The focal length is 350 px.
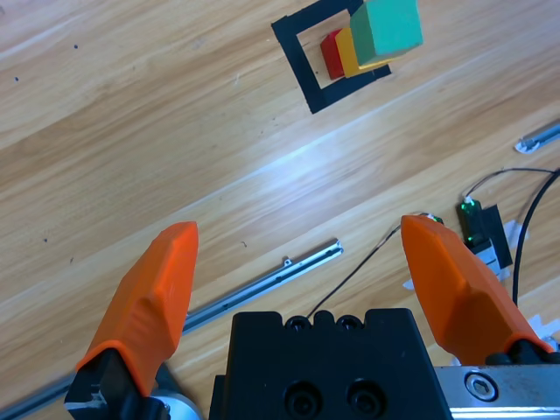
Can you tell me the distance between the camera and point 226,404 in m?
0.062

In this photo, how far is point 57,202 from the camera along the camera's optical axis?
0.368 m

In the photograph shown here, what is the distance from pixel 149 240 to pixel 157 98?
155 mm

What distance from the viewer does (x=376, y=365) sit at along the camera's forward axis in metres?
0.068

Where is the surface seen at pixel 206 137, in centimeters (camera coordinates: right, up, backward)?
(-8.0, 8.2, -37.5)

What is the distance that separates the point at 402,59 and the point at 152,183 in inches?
12.26

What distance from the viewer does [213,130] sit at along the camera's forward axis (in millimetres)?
375

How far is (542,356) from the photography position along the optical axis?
0.079 metres

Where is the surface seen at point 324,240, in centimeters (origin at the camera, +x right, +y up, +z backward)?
(5.4, -3.3, -41.4)

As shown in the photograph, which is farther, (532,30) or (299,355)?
(532,30)

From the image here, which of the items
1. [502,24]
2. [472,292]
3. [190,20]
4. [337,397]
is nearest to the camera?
[337,397]

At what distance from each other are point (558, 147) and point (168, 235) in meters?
0.507

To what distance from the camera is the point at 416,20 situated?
262mm

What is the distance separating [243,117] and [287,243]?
0.500 feet

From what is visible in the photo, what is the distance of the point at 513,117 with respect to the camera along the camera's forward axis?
1.357 ft

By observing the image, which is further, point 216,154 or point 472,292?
point 216,154

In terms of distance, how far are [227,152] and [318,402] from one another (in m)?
0.340

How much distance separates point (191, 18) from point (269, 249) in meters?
0.262

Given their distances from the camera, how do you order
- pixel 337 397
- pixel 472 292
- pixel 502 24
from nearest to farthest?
pixel 337 397 < pixel 472 292 < pixel 502 24

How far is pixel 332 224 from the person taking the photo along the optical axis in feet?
1.350

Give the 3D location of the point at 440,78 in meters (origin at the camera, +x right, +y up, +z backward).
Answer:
(0.186, 0.155, -0.394)

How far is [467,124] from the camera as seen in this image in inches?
16.07

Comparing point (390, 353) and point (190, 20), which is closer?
point (390, 353)
